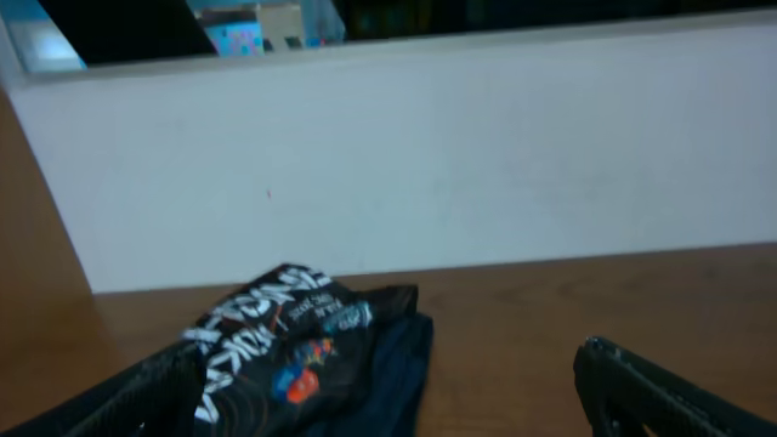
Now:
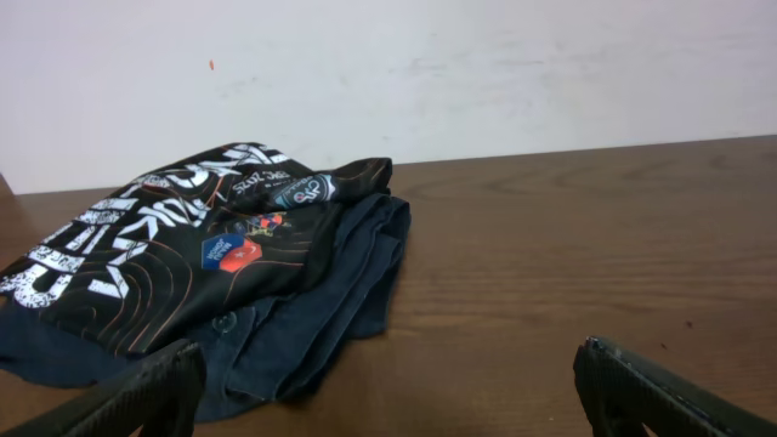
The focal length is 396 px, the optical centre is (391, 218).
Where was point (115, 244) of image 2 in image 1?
[208, 375]
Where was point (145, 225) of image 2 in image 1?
[229, 359]
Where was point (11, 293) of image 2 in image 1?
hidden
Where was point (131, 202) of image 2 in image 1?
[216, 335]
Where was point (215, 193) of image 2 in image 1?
[276, 320]
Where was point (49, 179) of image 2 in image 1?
[123, 280]
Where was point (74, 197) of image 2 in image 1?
[144, 300]
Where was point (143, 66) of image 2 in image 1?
[211, 192]
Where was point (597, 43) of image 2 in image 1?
[593, 168]
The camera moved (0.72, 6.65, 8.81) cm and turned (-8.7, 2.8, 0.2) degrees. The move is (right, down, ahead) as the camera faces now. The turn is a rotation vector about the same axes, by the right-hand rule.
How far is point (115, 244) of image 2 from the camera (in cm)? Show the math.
In image 1: (208, 375)
Lens distortion: small
Without the rotation = (208, 375) rotated by (8.7, -2.8, -0.2) degrees = (194, 312)
Shift in x = 194 − 115 = 79 px
Pixels from centre = 194 − 391 = -197 px
Depth = (focal length × move right − pixels from centre × move ahead) / shift = (396 × 0.72 − (-197) × 8.81) / 79 = (285.12 − (-1735.57)) / 79 = 2020.69 / 79 = 25.6 cm
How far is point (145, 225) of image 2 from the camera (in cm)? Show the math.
In image 1: (229, 359)
Lens distortion: small
Without the rotation = (229, 359) rotated by (8.7, -2.8, -0.2) degrees = (214, 297)
Shift in y = 297 − 225 = 72 px
Pixels from centre = 297 − 218 = 79 px
Depth = (focal length × move down − pixels from centre × move ahead) / shift = (396 × 6.65 − 79 × 8.81) / 72 = (2633.4 − 695.99) / 72 = 1937.41 / 72 = 26.9 cm
